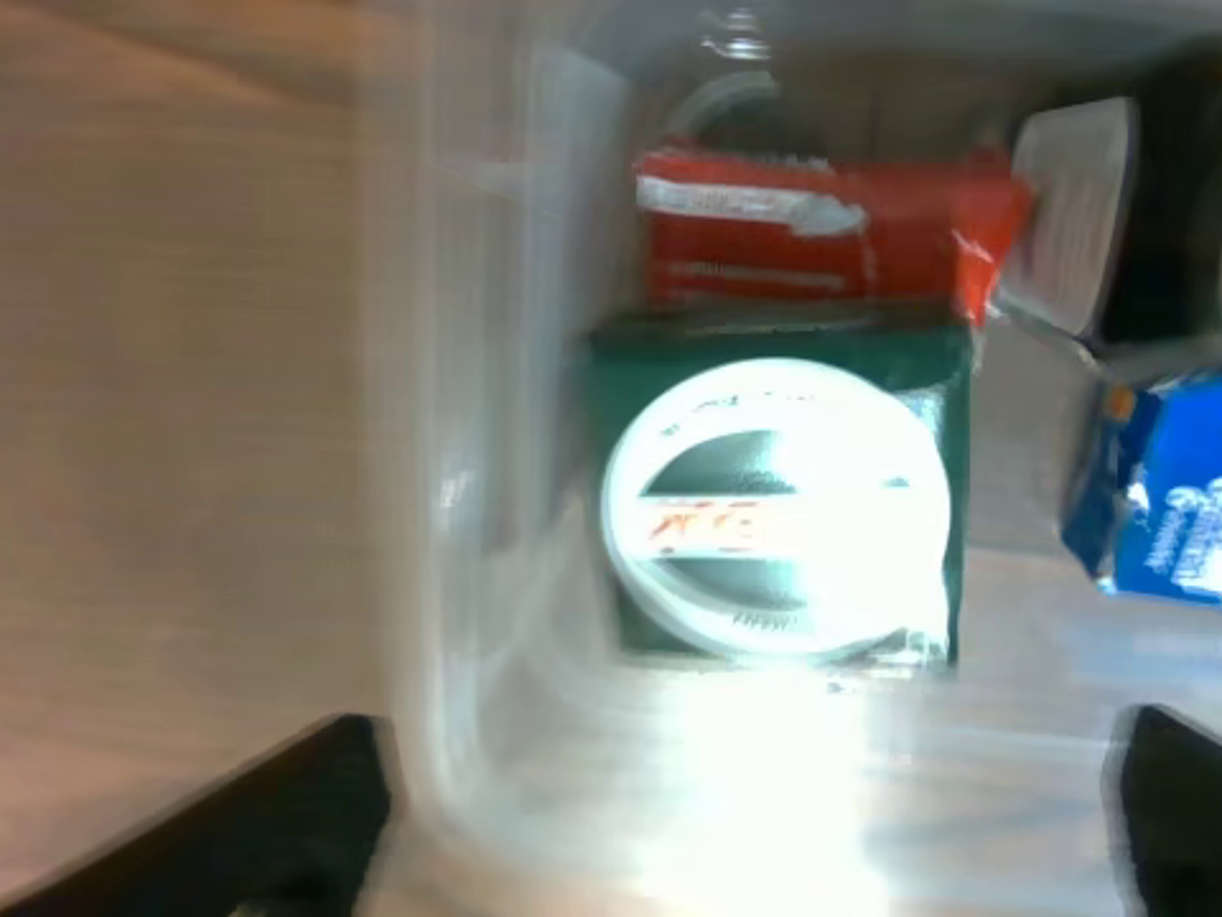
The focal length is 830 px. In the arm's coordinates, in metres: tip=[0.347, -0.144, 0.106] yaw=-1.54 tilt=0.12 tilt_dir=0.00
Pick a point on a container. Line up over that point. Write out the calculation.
Container: pixel (701, 790)
Spot straight below the gripper: (725, 560)
Error right in the image ≈ -0.006 m
Error up in the image ≈ -0.111 m
Image right, in the arm's axes = (cos(yaw), sin(yaw)) = (cos(-1.54), sin(-1.54)) = (0.031, -1.000)
Image up, in the arm's axes = (-sin(yaw), cos(yaw)) = (1.000, 0.031)
Move = error right × image right + error up × image up = -0.006 × (0.031, -1.000) + (-0.111) × (1.000, 0.031) = (-0.111, 0.003) m
New position = tip + move = (0.347, -0.144) + (-0.111, 0.003) = (0.236, -0.141) m
Distance to move = √((-0.111)² + 0.003²) = 0.111 m
Lined up to begin with (within 0.02 m)? 0.111 ≥ 0.02, so no
